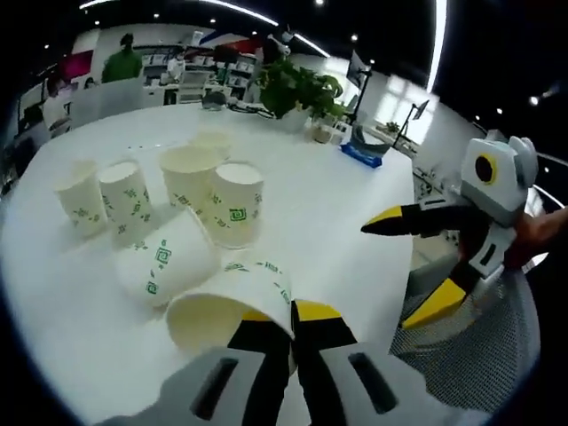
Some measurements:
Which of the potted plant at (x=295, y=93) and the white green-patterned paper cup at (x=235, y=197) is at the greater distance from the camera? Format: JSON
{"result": "potted plant"}
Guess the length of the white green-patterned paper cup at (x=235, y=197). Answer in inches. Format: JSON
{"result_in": 4.0}
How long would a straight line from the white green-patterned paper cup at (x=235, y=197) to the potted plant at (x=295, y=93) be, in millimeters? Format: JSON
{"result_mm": 606}
